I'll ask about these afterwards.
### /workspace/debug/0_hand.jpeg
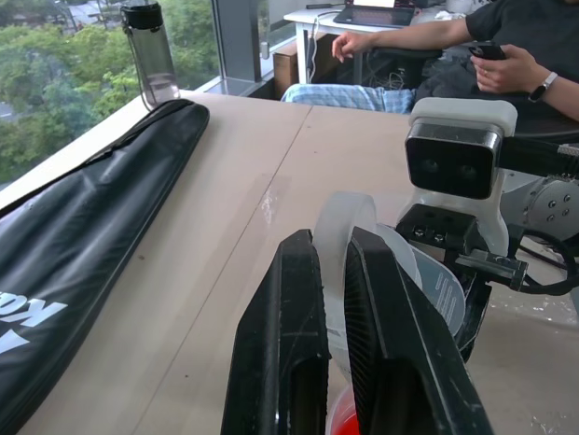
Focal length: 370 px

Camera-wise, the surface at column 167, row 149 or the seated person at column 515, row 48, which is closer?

the surface at column 167, row 149

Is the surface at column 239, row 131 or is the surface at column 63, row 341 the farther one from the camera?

the surface at column 239, row 131

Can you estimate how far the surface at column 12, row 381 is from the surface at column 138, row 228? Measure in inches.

6.7 inches

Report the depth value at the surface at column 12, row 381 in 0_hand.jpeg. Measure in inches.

9.5 inches

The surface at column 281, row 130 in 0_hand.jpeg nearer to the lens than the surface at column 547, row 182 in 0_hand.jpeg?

no

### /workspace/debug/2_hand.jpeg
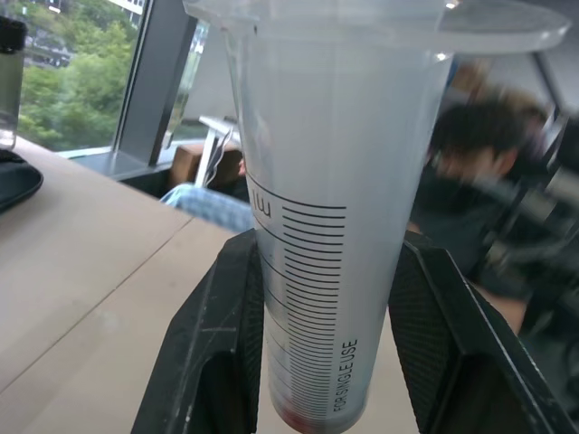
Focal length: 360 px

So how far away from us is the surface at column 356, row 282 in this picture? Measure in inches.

2.8 inches

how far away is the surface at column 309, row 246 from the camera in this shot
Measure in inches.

2.6 inches

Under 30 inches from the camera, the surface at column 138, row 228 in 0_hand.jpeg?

yes

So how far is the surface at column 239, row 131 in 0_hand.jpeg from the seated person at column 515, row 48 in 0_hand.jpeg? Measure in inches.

25.5 inches

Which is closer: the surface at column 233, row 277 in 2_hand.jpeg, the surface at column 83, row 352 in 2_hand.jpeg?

the surface at column 233, row 277 in 2_hand.jpeg

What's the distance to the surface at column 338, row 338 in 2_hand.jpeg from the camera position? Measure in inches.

3.2 inches

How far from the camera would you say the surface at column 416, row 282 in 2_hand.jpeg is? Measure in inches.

2.8 inches

